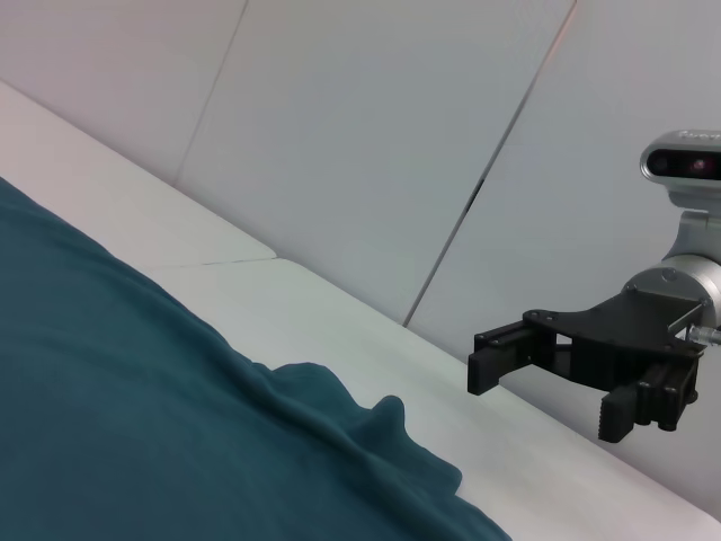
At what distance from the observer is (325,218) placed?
0.875 meters

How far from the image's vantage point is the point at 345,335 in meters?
0.713

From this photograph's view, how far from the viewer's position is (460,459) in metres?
0.564

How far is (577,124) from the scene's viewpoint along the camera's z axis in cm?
75.5

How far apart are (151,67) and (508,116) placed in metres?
0.495

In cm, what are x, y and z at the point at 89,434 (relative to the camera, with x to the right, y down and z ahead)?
(-14.1, 8.5, 37.0)

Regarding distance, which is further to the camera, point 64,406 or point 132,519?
point 64,406

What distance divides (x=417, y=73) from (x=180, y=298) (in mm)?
404

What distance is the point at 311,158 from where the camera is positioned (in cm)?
87.5

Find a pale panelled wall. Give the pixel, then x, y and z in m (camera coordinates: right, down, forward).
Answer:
(372, 135), at (0.024, -0.171, 0.842)

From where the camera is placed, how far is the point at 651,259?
0.740m

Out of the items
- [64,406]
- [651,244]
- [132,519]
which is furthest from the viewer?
[651,244]

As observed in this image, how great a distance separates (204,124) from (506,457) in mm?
588

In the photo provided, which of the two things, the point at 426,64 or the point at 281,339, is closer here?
the point at 281,339

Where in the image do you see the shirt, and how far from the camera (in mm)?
[114, 395], 414 mm

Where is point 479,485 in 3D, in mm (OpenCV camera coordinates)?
(99, 164, 538)

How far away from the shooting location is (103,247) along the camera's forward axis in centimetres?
60.8

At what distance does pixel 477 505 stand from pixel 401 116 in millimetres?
484

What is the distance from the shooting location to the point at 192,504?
356 mm
